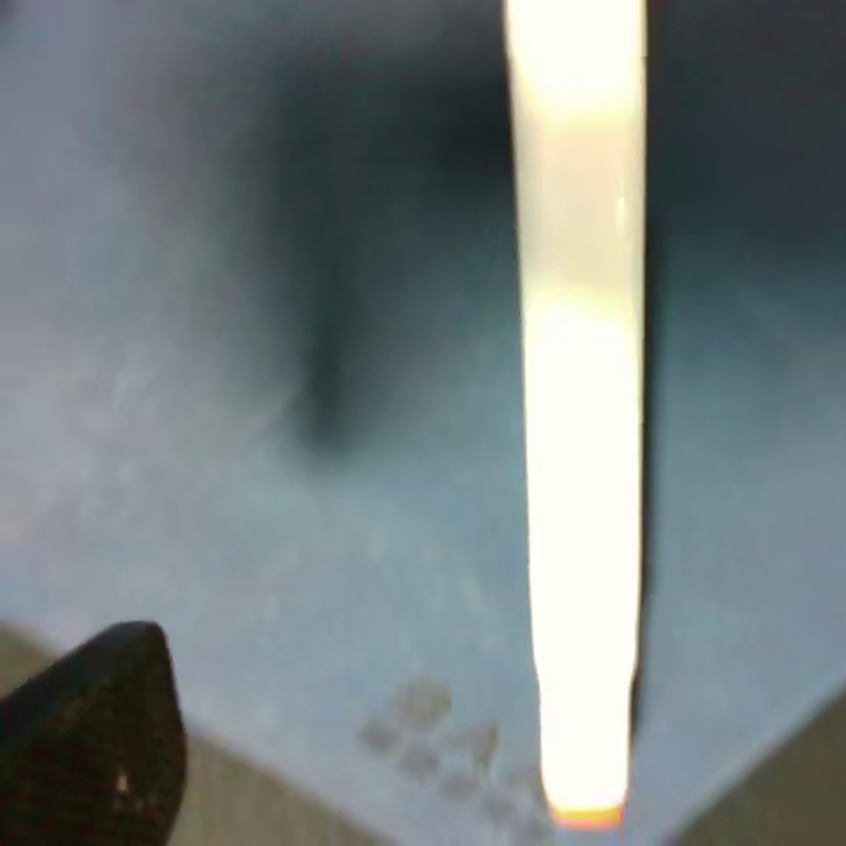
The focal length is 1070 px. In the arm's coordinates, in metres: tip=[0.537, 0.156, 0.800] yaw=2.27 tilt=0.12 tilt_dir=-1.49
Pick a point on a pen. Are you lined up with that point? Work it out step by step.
Pen: at (582, 443)
Going straight down, the gripper lands at: (618, 561)
Error right in the picture ~ -0.005 m
Error up in the picture ~ 0.019 m
Picture right, in the arm's axes = (cos(yaw), sin(yaw)) = (cos(2.27), sin(2.27)) = (-0.644, 0.765)
Picture up, in the arm's axes = (-sin(yaw), cos(yaw)) = (-0.765, -0.644)
Move = error right * picture right + error up * picture up = -0.005 * (-0.644, 0.765) + 0.019 * (-0.765, -0.644) = (-0.011, -0.016) m
Goal = tip + move = (0.537, 0.156) + (-0.011, -0.016) = (0.526, 0.140) m
Length of the move = sqrt((-0.011)**2 + (-0.016)**2) = 0.019 m
Lined up (within 0.02 m)? 0.019 < 0.02, so yes
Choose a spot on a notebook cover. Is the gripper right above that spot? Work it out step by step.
Notebook cover: at (267, 353)
Going straight down, the gripper lands at: (618, 561)
Error right in the picture ~ -0.049 m
Error up in the picture ~ 0.031 m
Picture right, in the arm's axes = (cos(yaw), sin(yaw)) = (cos(2.27), sin(2.27)) = (-0.644, 0.765)
Picture up, in the arm's axes = (-sin(yaw), cos(yaw)) = (-0.765, -0.644)
Move = error right * picture right + error up * picture up = -0.049 * (-0.644, 0.765) + 0.031 * (-0.765, -0.644) = (0.008, -0.057) m
Goal = tip + move = (0.537, 0.156) + (0.008, -0.057) = (0.545, 0.099) m
Length of the move = sqrt(0.008**2 + (-0.057)**2) = 0.058 m
Lined up (within 0.02 m)? 0.058 >= 0.02, so no
